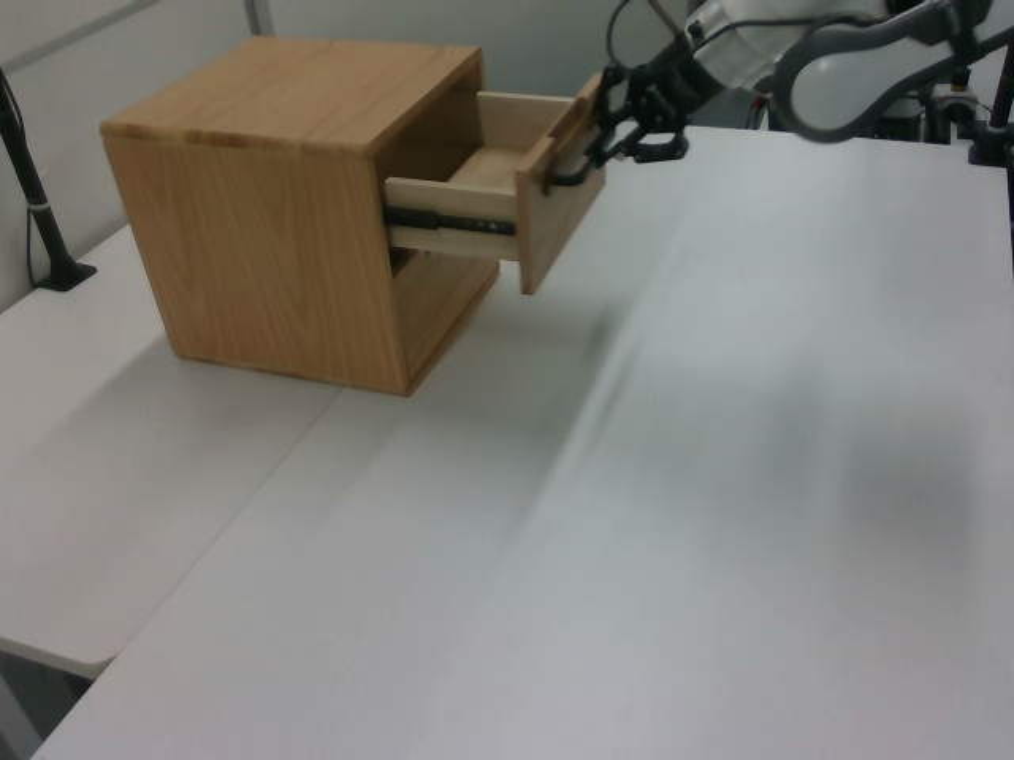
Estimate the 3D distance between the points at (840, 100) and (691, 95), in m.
0.188
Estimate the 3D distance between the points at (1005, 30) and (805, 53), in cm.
15.8
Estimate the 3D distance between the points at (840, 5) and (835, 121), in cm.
13.2
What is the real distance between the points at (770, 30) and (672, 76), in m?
0.108
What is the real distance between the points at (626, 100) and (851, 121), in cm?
27.2
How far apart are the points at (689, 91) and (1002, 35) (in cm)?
29.6
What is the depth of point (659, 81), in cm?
100.6
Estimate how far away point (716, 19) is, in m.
0.947
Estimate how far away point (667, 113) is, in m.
1.046
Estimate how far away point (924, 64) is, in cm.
82.7
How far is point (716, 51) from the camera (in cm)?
95.6
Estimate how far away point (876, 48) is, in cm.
83.2
